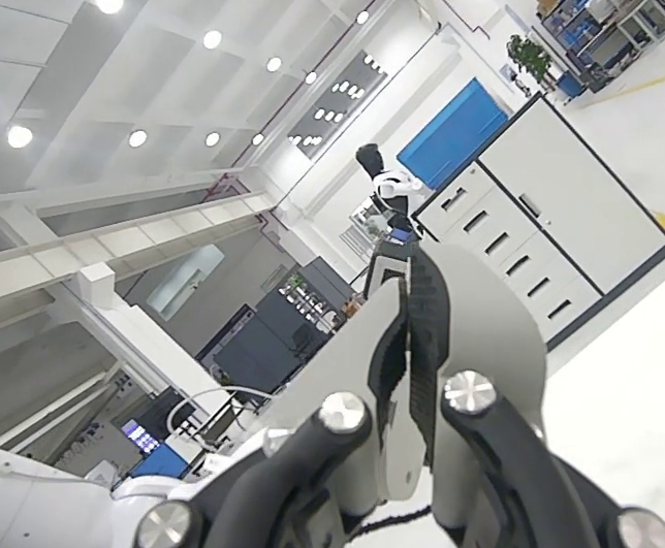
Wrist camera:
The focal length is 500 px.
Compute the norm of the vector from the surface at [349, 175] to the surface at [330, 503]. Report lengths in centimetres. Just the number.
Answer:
622
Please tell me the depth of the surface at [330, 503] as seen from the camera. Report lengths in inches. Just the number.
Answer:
3
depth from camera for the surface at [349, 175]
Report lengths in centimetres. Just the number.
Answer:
616
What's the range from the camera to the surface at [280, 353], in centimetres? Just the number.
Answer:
525
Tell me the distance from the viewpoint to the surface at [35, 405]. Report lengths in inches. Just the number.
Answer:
210
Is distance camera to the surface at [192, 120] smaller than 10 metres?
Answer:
Yes.
